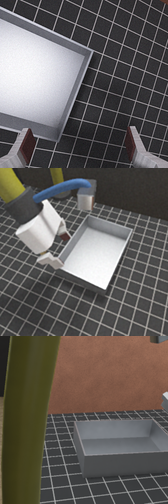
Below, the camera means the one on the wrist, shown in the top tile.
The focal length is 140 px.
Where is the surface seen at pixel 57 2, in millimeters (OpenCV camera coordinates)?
(-50, -156, 262)

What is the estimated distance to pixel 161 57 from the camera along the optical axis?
1.034ft

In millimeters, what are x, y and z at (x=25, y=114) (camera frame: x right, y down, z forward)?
(-107, 57, 257)

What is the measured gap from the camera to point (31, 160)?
0.266 metres

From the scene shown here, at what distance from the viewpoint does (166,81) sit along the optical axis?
32.1 centimetres

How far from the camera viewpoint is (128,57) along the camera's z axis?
0.298 m

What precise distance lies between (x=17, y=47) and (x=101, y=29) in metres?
0.165

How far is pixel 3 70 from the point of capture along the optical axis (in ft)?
0.809

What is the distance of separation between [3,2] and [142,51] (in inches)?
11.33

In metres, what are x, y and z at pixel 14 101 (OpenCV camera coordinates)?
(-0.124, 0.031, 0.252)

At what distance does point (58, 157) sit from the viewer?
27.6 cm

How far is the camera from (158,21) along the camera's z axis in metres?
0.309

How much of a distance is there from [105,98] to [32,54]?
16.8 cm

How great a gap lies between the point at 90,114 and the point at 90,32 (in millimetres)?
172

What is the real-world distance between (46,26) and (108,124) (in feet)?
0.767

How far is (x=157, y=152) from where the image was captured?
325 millimetres

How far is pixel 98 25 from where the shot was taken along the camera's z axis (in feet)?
0.921
